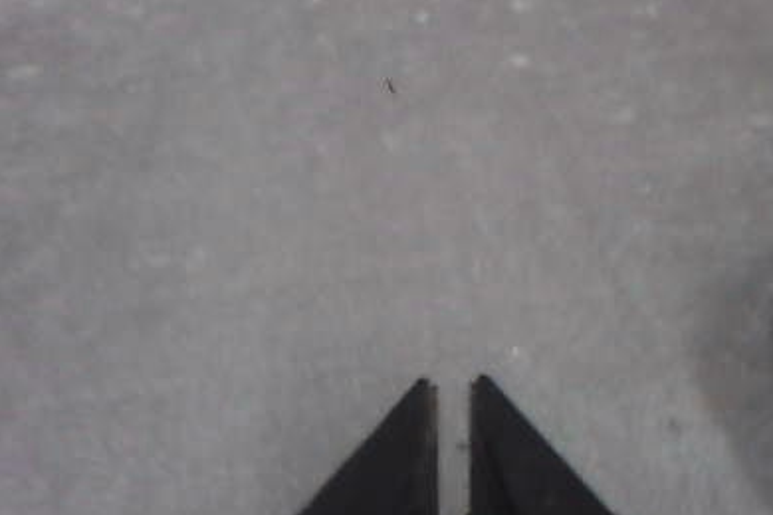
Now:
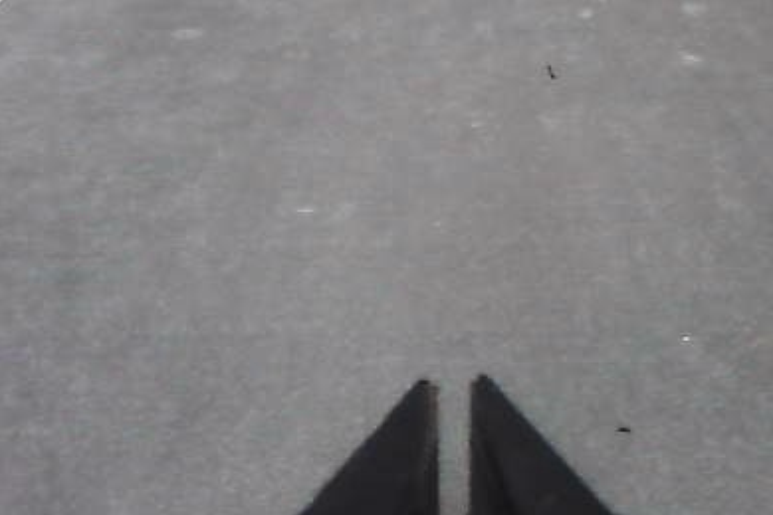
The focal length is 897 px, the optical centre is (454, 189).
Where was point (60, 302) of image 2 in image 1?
out of view
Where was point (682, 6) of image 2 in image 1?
[512, 3]
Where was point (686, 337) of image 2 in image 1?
[516, 349]
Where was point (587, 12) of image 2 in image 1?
[423, 16]
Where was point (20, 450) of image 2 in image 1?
out of view
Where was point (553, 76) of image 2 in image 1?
[393, 90]
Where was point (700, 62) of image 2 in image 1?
[528, 63]
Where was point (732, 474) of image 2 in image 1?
hidden
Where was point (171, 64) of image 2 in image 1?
[10, 110]
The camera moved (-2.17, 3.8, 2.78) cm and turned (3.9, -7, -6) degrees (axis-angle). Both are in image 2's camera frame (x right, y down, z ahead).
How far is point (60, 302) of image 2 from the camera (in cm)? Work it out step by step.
In image 1: out of view, so can't triangulate
Depth by eye ≈ 32.8 cm
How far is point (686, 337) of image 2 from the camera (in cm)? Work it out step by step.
In image 1: (516, 349)
Lens distortion: small
With the camera's turn undone = (516, 349) rotated by (-3.9, 7, 6) degrees = (608, 427)
Parallax in y = 427 - 337 = 90 px
Pixels from centre = 427 - 189 = 238 px
Depth = (focal length × move down - pixels from centre × move ahead) / parallax = (897 × 3.8 - 238 × 2.78) / 90 = (3408.6 - 661.64) / 90 = 2746.96 / 90 = 30.5 cm
